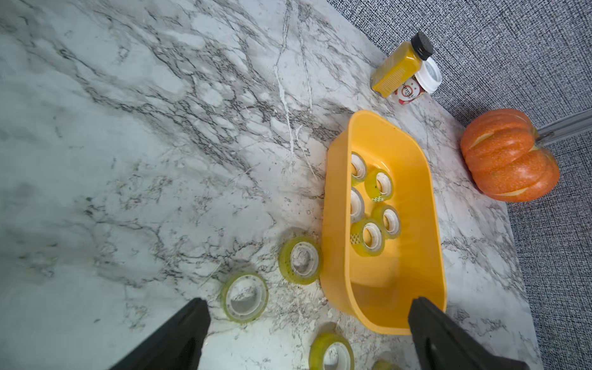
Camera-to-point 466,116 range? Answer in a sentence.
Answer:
The camera is 60.6 cm from point 466,116.
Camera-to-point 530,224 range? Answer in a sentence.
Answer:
The camera is 56.3 cm from point 530,224.
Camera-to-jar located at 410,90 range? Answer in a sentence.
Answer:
The camera is 40.6 cm from the jar located at 410,90.
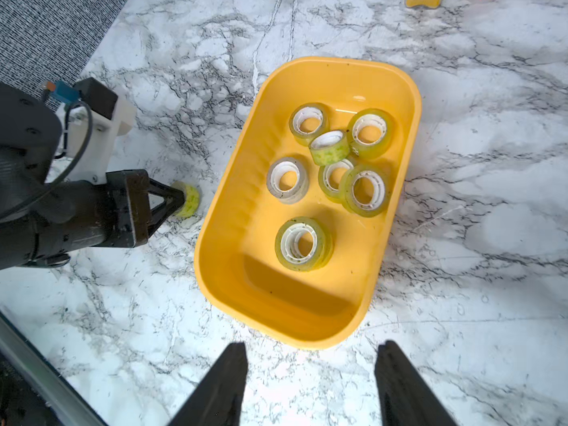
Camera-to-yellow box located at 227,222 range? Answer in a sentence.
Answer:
The camera is 28.7 cm from the yellow box located at 227,222.
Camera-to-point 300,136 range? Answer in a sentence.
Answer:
The camera is 31.0 cm from point 300,136.
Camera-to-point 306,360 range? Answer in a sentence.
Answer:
The camera is 26.3 cm from point 306,360.
